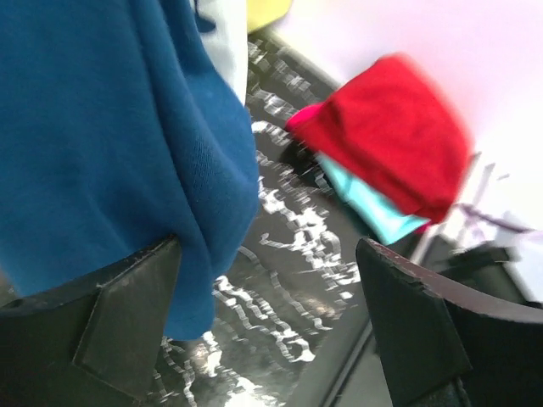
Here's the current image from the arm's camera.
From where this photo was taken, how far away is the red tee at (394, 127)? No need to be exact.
I'd say 437 mm.
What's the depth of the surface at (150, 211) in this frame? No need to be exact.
134 mm.
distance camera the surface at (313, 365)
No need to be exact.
Roughly 340 mm from the viewpoint.
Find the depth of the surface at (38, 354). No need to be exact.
That's 61 mm.
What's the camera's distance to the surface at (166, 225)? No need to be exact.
Roughly 139 mm from the viewpoint.
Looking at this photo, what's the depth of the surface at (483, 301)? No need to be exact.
Somewhere near 81 mm.
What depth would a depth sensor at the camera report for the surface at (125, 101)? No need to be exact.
I'd estimate 106 mm.
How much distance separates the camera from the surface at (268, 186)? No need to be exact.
Maybe 425 mm.
